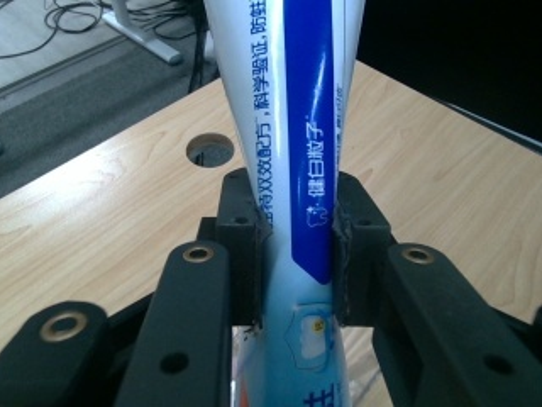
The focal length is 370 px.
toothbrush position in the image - Toothbrush not found.
